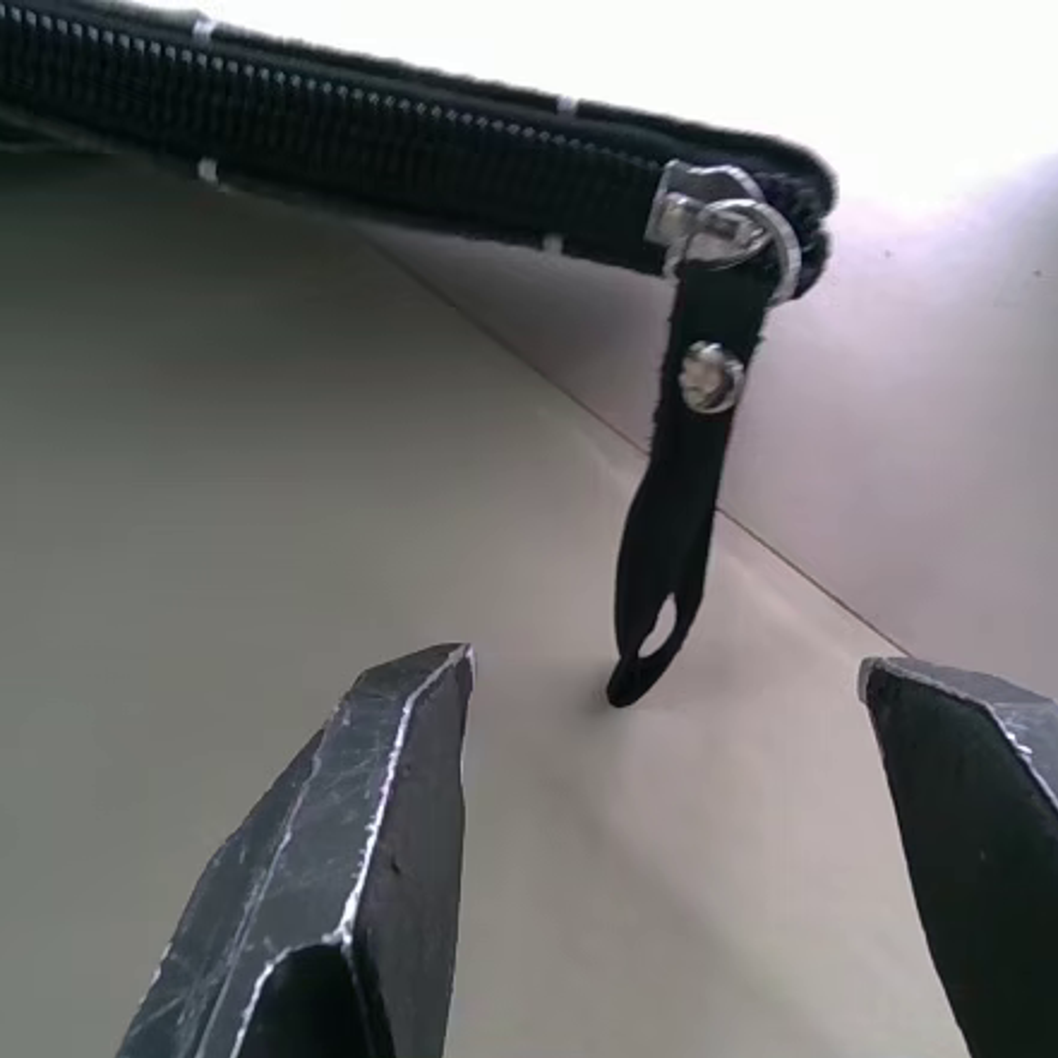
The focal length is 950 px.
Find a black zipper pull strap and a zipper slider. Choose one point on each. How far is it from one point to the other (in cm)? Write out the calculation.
Black zipper pull strap: pixel (723, 301), depth ≈ 11.1 cm
Zipper slider: pixel (713, 217), depth ≈ 11.1 cm
Gap in the image plane ≈ 1.0 cm
Depth gap = 11.1 − 11.1 = 0.0 cm
Total distance = √(gap in the image plane² + depth gap²) = √(1.0² + 0.0²) = 1.0 cm
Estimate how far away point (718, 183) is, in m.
0.112
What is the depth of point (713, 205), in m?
0.111
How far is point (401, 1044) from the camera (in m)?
0.064
